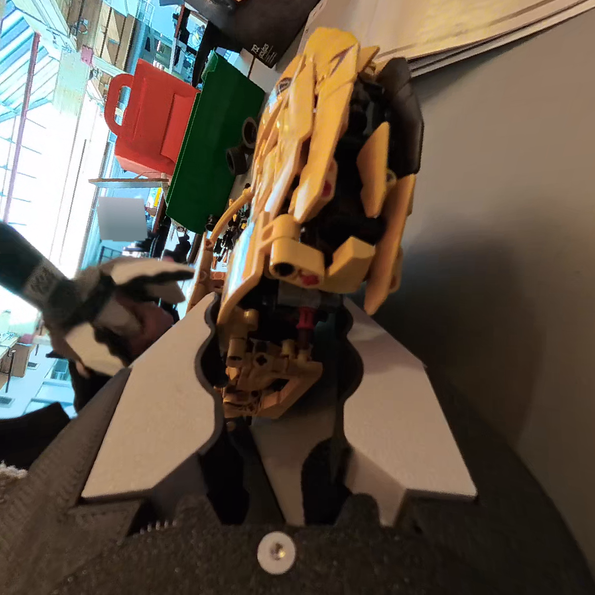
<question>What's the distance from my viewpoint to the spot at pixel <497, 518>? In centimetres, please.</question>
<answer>5.5 centimetres</answer>
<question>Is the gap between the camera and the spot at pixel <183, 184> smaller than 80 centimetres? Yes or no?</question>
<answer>yes</answer>
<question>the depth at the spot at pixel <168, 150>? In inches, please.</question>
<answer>42.7 inches</answer>
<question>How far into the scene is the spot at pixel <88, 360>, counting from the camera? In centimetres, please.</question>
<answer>25.5 centimetres</answer>
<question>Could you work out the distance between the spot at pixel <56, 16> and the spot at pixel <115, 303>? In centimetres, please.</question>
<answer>722.8 centimetres</answer>
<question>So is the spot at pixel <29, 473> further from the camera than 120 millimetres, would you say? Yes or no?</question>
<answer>no</answer>
